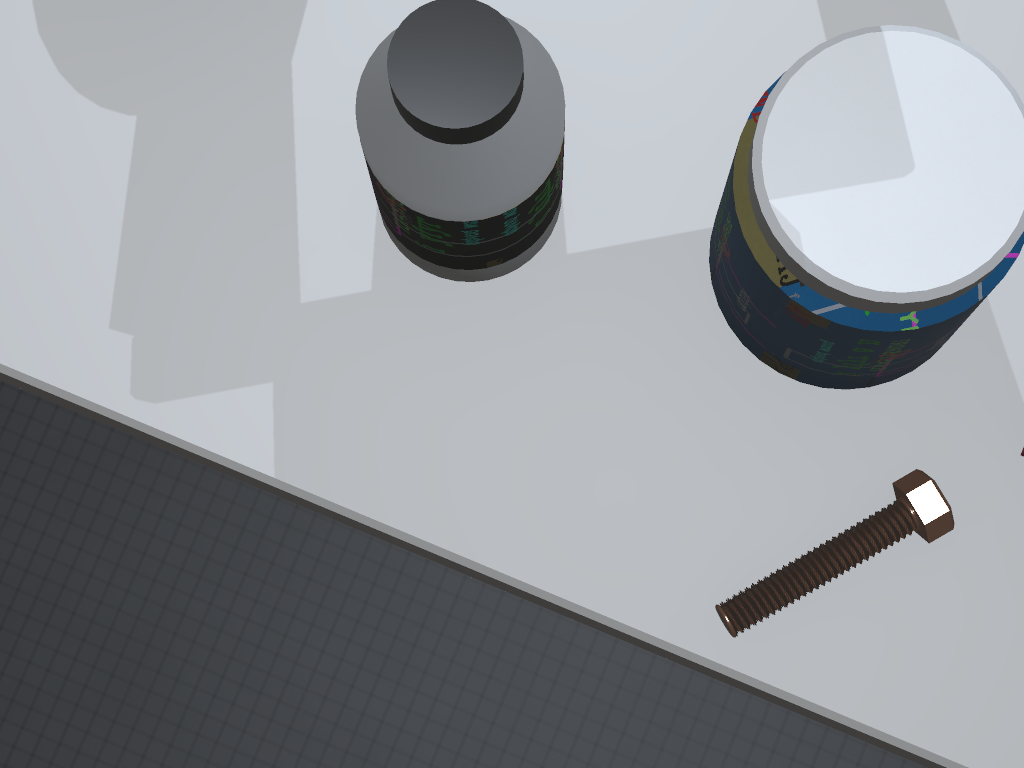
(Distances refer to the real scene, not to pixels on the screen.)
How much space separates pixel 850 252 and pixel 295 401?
169mm

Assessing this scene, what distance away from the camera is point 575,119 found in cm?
63.6

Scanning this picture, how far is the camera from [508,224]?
0.576 m

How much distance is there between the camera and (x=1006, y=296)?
0.627m

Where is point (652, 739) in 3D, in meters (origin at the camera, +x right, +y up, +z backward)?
(0.077, -0.194, -1.299)

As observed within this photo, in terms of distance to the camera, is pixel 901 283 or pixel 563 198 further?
pixel 563 198

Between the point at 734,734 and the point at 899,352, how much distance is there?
0.757m

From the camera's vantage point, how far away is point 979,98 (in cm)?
52.9

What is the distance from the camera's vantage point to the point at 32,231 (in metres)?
0.632

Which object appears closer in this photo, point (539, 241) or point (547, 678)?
point (539, 241)

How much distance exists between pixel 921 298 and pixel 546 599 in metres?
0.145

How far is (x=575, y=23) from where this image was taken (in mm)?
641

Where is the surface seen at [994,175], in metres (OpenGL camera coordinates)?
(0.107, 0.046, -0.526)

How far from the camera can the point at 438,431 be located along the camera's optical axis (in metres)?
0.622

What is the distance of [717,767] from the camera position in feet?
4.252

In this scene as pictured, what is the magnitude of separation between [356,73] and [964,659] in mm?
223

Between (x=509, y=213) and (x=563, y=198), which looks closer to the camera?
(x=509, y=213)

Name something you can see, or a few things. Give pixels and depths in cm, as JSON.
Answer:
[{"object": "bottle", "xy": [463, 139], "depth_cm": 52.8}]
